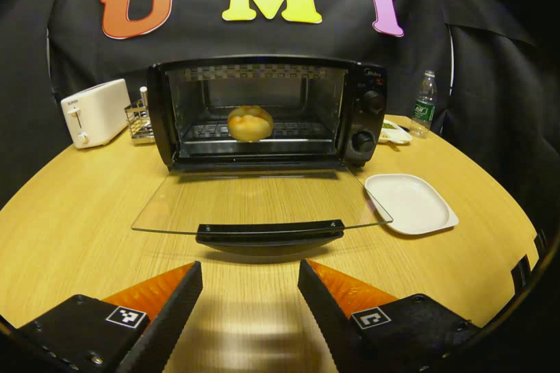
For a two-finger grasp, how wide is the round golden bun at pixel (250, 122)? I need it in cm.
~6.3 cm.
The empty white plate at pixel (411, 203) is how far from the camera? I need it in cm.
~25.3 cm.
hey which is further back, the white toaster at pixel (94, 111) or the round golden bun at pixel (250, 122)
The white toaster.
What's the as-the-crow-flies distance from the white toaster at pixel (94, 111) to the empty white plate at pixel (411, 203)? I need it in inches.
~24.7 in.
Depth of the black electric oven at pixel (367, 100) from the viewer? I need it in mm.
~245 mm.
